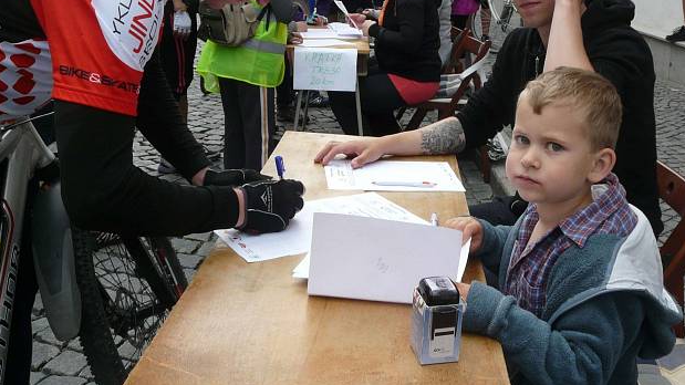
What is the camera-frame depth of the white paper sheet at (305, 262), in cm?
154.9
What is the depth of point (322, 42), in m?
5.082
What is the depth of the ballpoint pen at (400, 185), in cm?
213.9
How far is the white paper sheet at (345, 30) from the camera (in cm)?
586.3
